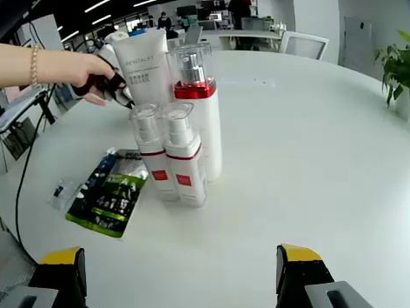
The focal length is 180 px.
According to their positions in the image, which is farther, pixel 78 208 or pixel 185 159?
pixel 78 208

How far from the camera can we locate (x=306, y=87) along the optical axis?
0.480 m

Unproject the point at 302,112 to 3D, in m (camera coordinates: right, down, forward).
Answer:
(0.221, -0.095, 0.365)

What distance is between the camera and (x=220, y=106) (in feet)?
1.324

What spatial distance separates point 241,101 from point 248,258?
340mm

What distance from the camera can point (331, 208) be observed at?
0.190 m

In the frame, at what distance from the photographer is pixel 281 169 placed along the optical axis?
0.818 ft

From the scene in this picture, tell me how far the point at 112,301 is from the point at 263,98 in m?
0.475

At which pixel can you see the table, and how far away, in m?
(322, 202), 0.198 m

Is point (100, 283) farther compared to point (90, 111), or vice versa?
point (90, 111)

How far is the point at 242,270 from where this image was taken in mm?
153

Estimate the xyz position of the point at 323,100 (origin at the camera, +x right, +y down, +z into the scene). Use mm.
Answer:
(328, -150, 413)

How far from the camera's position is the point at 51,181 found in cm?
27.3

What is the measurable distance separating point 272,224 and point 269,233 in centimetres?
1.1

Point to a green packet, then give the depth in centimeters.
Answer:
[108,196], 23.2 centimeters

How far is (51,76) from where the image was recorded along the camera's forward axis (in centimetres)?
18.8

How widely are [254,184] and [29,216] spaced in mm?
389

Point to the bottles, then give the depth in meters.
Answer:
(182, 133), 0.147 meters

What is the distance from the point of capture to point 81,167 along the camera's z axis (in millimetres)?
294

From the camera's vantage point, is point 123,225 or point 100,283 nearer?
point 100,283
